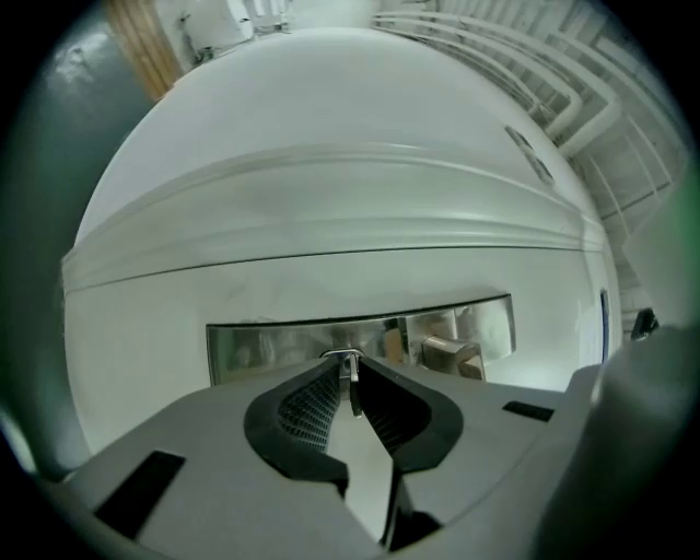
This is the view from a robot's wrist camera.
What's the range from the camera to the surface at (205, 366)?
around 11.7cm
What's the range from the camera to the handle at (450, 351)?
around 8.9cm
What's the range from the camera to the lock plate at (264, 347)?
around 12.1cm
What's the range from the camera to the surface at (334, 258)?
around 14.2cm
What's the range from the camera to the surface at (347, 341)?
around 12.4cm
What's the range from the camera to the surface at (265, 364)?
around 11.9cm
